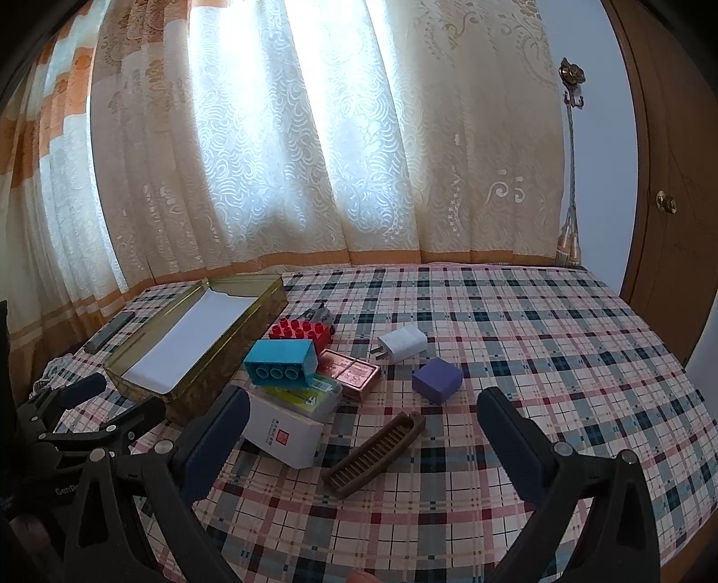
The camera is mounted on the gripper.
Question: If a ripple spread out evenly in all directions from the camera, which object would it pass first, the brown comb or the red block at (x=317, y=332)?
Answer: the brown comb

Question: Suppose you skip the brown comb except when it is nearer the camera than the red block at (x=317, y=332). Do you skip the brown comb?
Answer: no

